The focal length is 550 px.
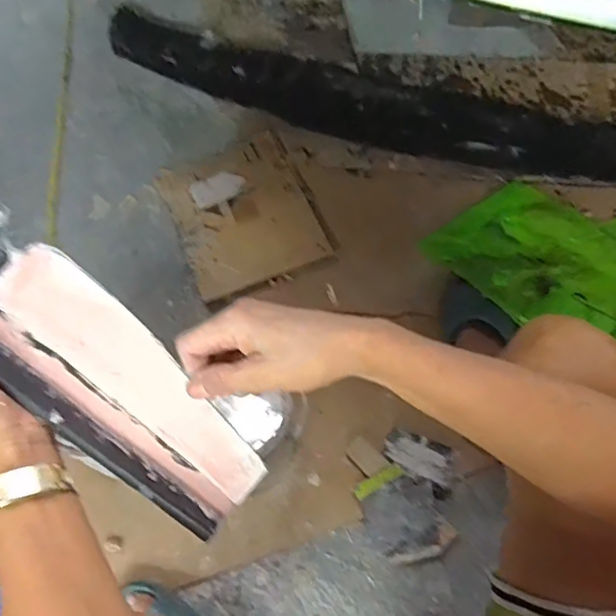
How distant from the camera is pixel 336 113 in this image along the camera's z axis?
1158 millimetres

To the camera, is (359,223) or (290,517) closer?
(290,517)

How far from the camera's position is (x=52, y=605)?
12.04 inches

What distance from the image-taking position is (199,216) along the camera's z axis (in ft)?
3.40

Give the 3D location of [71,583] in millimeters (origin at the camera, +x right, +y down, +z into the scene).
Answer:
(-140, 163, 316)

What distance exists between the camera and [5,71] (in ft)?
3.96

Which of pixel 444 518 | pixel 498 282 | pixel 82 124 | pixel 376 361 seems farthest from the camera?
pixel 82 124

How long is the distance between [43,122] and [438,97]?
83.5 centimetres

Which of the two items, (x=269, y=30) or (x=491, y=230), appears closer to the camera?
(x=491, y=230)

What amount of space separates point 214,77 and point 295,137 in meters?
0.25

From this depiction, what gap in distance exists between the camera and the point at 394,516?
0.80 metres

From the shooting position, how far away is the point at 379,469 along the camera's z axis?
2.695ft

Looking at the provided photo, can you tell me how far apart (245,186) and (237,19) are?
475 mm

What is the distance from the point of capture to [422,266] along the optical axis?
3.111 feet

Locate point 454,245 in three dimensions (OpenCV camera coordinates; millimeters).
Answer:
(257, -109, 969)

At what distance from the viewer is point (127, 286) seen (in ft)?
3.17

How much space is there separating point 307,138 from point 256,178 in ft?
0.47

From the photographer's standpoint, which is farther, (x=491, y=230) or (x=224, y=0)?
(x=224, y=0)

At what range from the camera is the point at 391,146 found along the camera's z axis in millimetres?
1145

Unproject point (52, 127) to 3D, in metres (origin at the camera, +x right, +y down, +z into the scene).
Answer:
(-0.543, -0.382, 1.158)

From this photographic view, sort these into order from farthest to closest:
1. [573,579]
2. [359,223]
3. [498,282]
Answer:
[359,223], [498,282], [573,579]

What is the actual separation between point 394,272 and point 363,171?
0.24m
